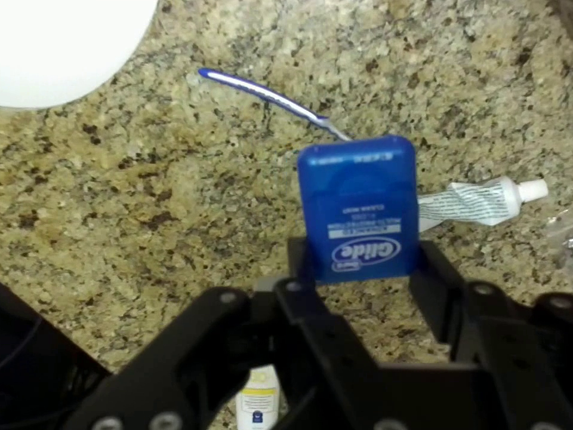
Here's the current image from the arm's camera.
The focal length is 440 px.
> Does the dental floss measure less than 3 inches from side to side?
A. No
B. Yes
B.
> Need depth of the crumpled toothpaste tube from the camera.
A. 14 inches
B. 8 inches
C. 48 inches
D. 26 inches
A.
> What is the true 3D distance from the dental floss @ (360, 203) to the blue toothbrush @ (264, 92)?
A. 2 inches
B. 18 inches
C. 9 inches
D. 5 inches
C.
